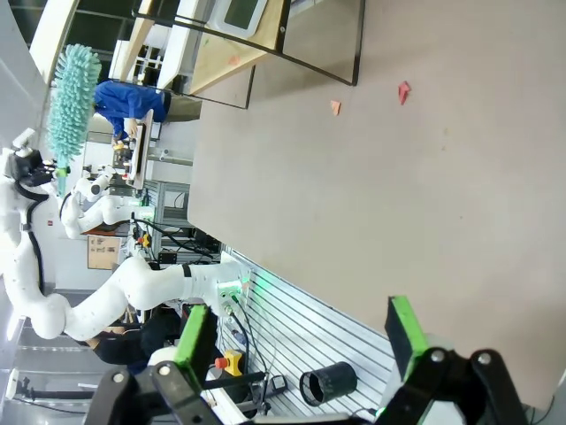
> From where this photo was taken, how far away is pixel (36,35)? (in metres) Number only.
2.999
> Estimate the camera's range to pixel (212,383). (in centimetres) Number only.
65.7
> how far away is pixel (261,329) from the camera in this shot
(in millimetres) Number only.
965
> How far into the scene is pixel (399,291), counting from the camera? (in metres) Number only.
0.407
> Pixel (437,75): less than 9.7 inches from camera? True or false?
False
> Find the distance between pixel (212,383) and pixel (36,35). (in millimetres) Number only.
5110
